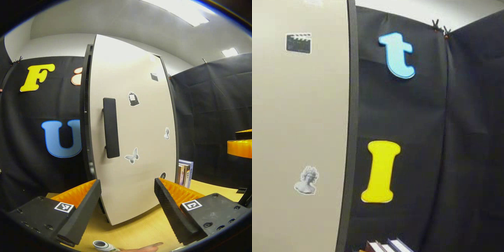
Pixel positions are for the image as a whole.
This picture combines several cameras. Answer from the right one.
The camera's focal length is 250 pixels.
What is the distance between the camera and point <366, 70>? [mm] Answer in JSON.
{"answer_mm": 843}
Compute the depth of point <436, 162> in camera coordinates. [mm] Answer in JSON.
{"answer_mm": 933}
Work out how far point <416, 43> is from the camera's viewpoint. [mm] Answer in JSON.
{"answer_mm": 956}
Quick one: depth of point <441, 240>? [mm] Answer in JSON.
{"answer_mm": 853}
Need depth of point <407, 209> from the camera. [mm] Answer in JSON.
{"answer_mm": 874}
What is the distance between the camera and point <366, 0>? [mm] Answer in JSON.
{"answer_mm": 948}
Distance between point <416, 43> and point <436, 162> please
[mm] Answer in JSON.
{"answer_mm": 535}
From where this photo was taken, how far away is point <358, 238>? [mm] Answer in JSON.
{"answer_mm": 797}
